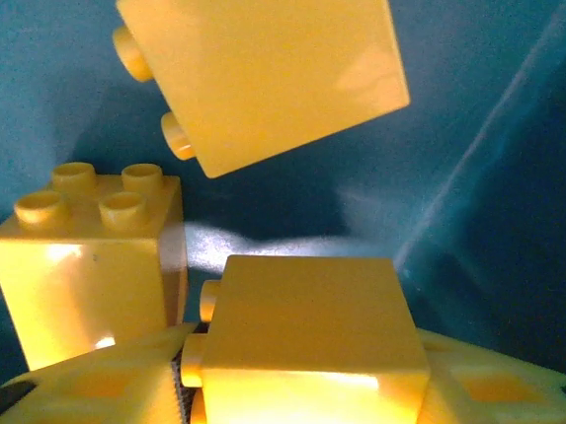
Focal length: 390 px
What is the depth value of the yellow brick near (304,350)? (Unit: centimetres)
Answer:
6.8 cm
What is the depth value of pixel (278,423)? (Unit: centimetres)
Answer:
7.0 cm
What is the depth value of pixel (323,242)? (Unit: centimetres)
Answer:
11.7 cm
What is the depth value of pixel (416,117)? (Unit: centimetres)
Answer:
10.1 cm
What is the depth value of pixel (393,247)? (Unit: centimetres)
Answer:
12.0 cm
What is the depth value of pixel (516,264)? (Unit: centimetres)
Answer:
9.4 cm
